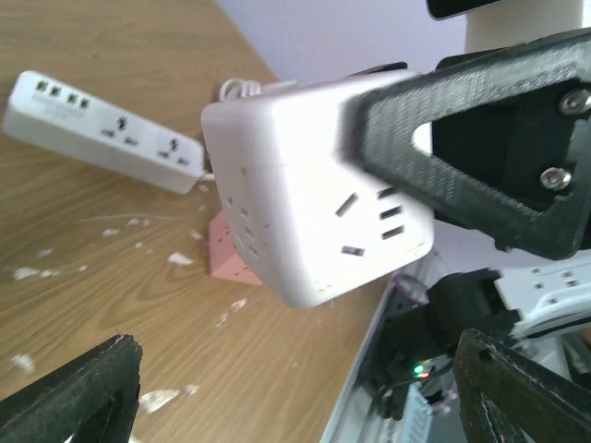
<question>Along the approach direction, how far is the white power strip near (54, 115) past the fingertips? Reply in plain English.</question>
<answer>The approach-axis offset between the TCP and the white power strip near (54, 115) is 219 mm.</answer>
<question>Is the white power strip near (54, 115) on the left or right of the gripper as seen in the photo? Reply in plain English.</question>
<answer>The lateral correction needed for the white power strip near (54, 115) is to the left.</answer>
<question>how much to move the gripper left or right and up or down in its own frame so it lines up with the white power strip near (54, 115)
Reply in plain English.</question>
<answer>The alignment correction needed for the white power strip near (54, 115) in the gripper's own frame is 189 mm to the left and 29 mm up.</answer>
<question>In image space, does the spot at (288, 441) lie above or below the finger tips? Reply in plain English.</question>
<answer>The spot at (288, 441) appears below the finger tips in the picture.</answer>
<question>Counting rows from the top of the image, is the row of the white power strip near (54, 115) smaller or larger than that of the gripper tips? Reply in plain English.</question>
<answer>The row number is smaller for the white power strip near (54, 115).</answer>
